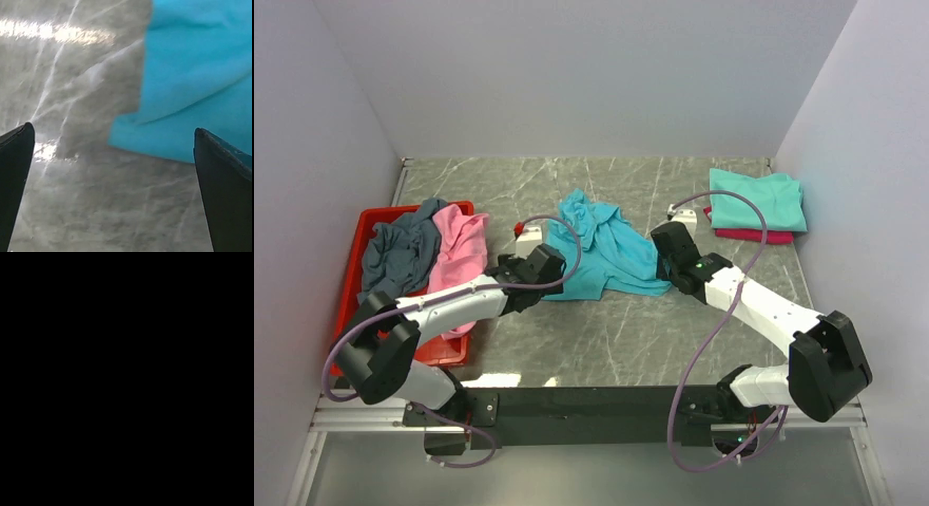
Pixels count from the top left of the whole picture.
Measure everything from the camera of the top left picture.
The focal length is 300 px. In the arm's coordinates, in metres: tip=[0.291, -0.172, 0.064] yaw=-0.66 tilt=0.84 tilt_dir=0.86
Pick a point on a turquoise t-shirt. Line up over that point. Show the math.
Turquoise t-shirt: pixel (247, 51)
Spot straight below the gripper: (112, 121)
Gap right in the picture ~ 0.090 m
Gap up in the picture ~ 0.047 m
Picture right, in the arm's axes = (cos(yaw), sin(yaw)) = (cos(-0.66), sin(-0.66)) = (0.790, -0.613)
Picture up, in the arm's axes = (-sin(yaw), cos(yaw)) = (0.613, 0.790)
Move = gap right * picture right + gap up * picture up = 0.090 * (0.790, -0.613) + 0.047 * (0.613, 0.790) = (0.100, -0.018) m
New position = tip + move = (0.291, -0.172) + (0.100, -0.018) = (0.391, -0.190) m
Length of the move = sqrt(0.100**2 + (-0.018)**2) = 0.102 m
Lined up before moving (within 0.02 m)? 0.102 >= 0.02, so no
